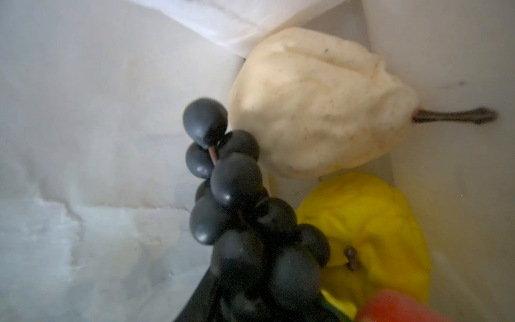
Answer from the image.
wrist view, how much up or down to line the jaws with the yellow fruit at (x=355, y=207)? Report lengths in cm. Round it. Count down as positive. -4
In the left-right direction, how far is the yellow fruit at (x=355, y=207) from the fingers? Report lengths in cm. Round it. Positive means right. 4
